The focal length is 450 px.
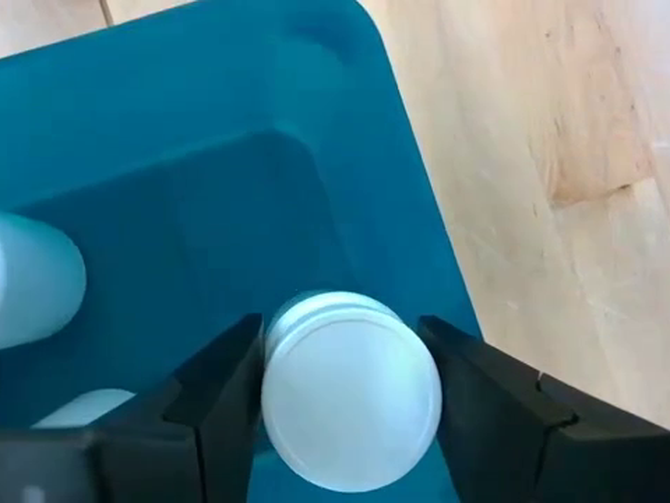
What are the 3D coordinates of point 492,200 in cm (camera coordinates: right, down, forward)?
(5.9, -1.9, 17.7)

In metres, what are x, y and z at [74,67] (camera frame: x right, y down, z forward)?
(-0.078, -0.055, 0.129)

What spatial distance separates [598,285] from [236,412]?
6.31 inches

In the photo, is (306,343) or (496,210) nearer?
(306,343)

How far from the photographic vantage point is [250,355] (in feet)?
0.272

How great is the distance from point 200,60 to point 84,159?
0.172 feet

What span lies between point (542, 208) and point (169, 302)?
0.474 ft

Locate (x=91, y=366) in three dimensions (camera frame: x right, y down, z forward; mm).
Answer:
(-85, 40, 151)

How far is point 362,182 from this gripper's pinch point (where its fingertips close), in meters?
0.062

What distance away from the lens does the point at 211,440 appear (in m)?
0.061

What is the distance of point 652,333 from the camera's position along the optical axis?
184 millimetres

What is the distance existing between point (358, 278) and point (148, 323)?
0.250 feet

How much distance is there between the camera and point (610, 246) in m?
0.184

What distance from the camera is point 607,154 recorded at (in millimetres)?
185

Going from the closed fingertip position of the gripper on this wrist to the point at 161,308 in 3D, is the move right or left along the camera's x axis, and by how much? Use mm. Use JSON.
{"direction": "left", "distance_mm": 63}

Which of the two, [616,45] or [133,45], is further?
[616,45]

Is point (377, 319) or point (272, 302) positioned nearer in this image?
point (377, 319)

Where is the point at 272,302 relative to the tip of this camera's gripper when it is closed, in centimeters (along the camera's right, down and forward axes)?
(-2.4, -0.2, 5.2)

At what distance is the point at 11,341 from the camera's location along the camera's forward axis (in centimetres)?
11.5

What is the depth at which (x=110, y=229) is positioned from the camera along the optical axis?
15.4 centimetres

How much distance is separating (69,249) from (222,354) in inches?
3.48

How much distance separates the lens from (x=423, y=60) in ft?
0.578

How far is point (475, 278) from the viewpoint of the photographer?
17.5 centimetres

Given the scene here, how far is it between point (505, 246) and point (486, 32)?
0.084 m

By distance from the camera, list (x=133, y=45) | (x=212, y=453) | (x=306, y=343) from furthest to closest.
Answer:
(x=133, y=45) → (x=306, y=343) → (x=212, y=453)

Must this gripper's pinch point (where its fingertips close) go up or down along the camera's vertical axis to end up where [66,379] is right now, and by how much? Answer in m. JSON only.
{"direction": "down", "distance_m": 0.024}

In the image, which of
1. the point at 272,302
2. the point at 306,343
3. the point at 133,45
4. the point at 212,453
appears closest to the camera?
the point at 212,453
